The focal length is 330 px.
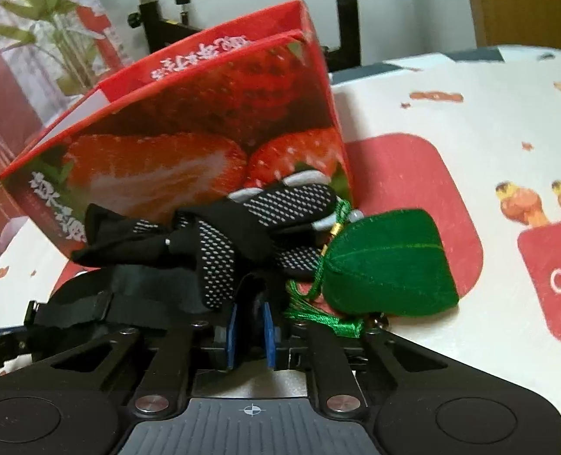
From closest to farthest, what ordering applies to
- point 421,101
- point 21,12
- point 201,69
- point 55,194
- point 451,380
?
point 451,380
point 201,69
point 55,194
point 421,101
point 21,12

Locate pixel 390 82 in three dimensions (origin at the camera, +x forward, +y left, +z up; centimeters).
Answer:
(35.3, -13.7, 17.5)

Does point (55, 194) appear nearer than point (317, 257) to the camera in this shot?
No

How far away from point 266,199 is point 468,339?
0.442 ft

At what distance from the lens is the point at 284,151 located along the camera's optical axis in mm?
189

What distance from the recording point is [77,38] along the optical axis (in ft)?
1.860

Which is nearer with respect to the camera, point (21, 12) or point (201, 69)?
point (201, 69)

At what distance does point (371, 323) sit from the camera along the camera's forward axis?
5.74 inches

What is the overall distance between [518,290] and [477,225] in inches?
2.05

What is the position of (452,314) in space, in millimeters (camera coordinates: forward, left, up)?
(145, -89, -43)

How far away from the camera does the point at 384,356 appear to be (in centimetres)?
8.0

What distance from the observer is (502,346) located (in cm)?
12.2

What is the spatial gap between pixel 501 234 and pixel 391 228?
90 millimetres

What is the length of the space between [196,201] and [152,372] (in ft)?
0.537

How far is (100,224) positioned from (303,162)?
15.8cm

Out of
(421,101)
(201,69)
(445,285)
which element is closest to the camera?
(445,285)

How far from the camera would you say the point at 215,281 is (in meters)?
0.166

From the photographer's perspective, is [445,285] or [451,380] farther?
[445,285]

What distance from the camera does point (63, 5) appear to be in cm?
51.1

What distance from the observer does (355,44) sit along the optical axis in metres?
0.786

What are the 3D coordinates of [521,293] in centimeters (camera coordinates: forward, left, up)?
(13.6, -13.0, -3.4)

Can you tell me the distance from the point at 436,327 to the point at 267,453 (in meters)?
0.126

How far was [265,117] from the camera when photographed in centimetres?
17.4
